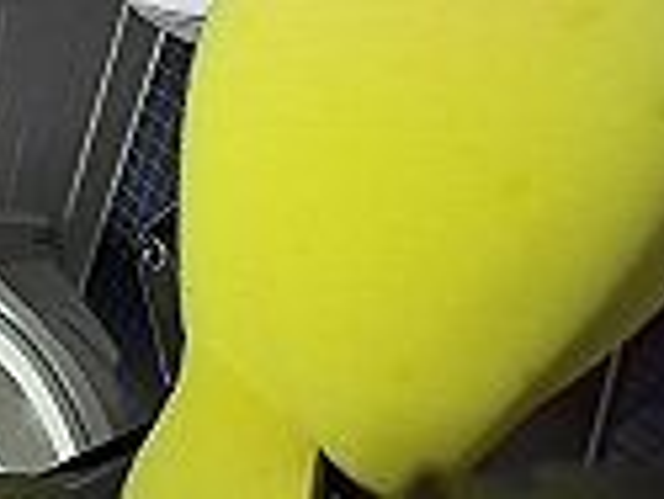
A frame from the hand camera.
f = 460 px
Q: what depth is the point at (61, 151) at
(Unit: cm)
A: 98.6
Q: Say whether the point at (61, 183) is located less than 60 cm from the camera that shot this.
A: no
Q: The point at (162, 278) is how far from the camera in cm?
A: 70.6
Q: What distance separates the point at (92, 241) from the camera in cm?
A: 119.6
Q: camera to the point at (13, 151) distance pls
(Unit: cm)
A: 90.3
